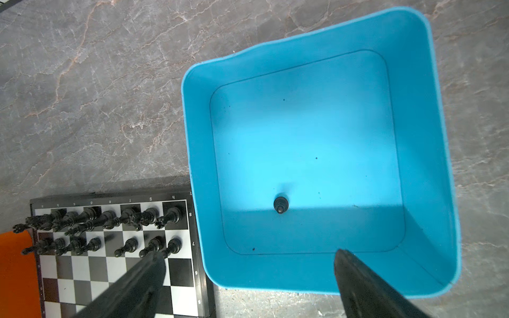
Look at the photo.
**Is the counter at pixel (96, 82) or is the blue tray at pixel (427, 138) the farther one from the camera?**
That's the counter.

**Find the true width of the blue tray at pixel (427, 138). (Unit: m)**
0.184 m or so.

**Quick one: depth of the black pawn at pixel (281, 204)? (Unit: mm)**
Maybe 179 mm.

